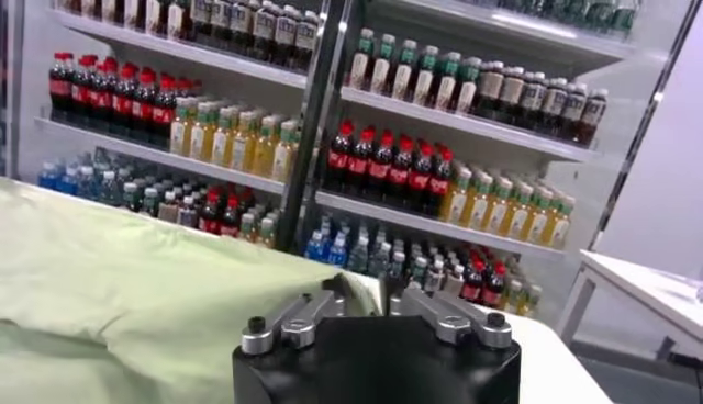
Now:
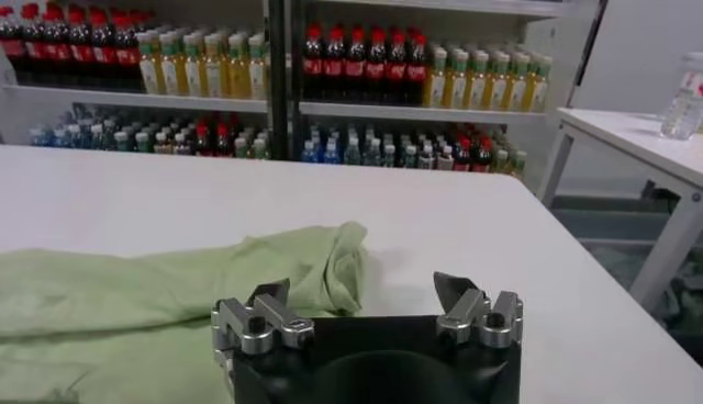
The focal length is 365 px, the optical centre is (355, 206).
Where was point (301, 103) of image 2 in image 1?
[318, 192]
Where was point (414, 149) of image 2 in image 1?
[424, 262]
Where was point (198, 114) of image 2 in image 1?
[213, 182]
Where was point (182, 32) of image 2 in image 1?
[221, 104]
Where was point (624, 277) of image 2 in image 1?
out of view
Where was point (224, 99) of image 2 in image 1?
[243, 173]
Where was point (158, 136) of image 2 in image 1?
[167, 195]
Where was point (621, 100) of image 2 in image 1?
[636, 251]
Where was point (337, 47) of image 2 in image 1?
[365, 147]
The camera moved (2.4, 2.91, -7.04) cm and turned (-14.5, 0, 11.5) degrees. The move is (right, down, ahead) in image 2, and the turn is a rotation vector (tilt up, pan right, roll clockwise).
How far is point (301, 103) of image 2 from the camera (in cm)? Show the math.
Same point in image 1: (318, 192)
Lens distortion: small
With the camera's turn undone = (318, 192) rotated by (14.5, 0, -11.5) degrees = (305, 105)
Shift in x = 305 − 301 = 4 px, too small to triangulate
Depth ≈ 123.4 cm
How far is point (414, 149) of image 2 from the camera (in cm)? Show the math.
Same point in image 1: (424, 262)
Lens distortion: small
With the camera's turn undone = (424, 262) rotated by (14.5, 0, -11.5) degrees = (424, 155)
Shift in x = 424 − 414 = 10 px
Pixels from centre = 424 − 355 = 69 px
Depth = (focal length × move right − pixels from centre × move ahead) / shift = (365 × 2.4 − 69 × (-7.04)) / 10 = (876 − (-485.76)) / 10 = 1361.76 / 10 = 136.2 cm
